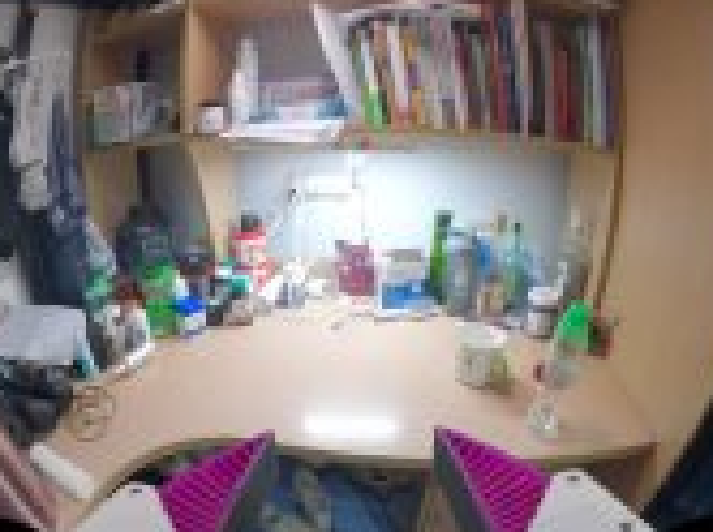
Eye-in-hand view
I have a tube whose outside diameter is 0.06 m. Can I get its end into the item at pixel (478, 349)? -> yes
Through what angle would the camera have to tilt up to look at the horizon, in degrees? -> 19°
